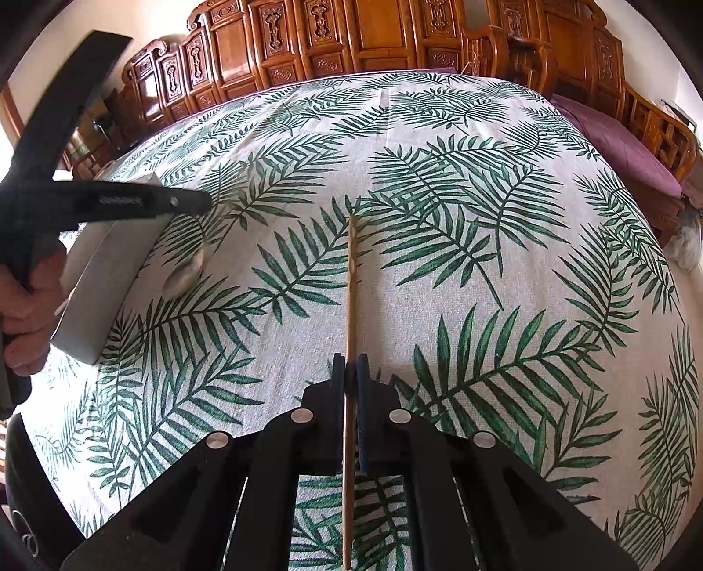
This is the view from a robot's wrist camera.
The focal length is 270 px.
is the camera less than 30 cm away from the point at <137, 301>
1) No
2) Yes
2) Yes
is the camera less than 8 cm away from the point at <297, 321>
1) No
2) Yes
1) No
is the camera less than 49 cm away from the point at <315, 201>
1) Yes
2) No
1) Yes
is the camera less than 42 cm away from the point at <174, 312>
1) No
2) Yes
2) Yes
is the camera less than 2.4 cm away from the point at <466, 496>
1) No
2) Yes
1) No
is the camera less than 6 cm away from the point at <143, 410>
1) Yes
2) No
2) No
